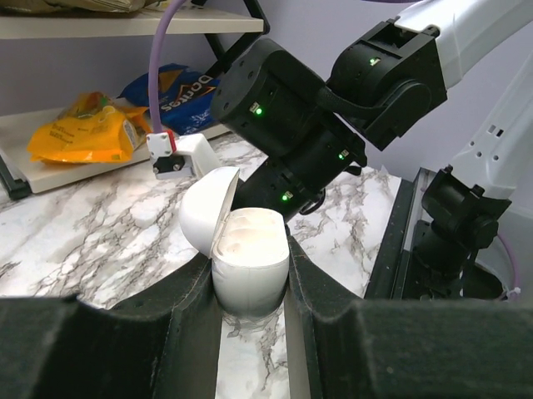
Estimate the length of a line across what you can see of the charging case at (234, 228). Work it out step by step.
Actual size ≈ 5.3 cm
Edges: (206, 174), (276, 308)
Apparent size = sqrt((276 - 206)^2 + (308 - 174)^2) = 151 px
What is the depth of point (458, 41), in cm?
23.5
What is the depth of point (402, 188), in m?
0.660
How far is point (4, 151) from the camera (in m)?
0.509
